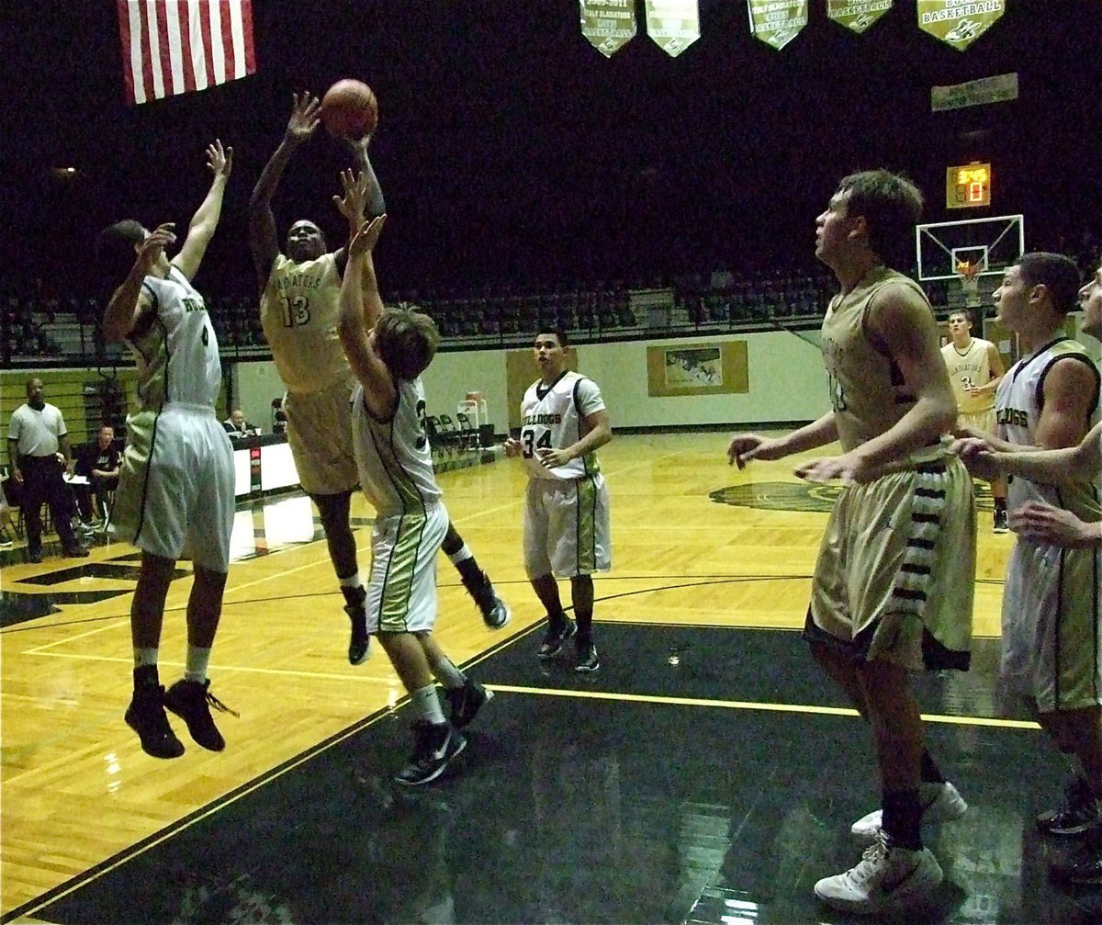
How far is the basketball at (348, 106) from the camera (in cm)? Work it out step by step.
Endpoints: (348, 79), (348, 139)
Real size ≈ 22.6 cm
Apparent size = 139 − 79 = 60 px
Focal length ≈ 1000 px
Depth = focal length × real size / apparent size = 1000 × 22.6 / 60 = 376.7 cm
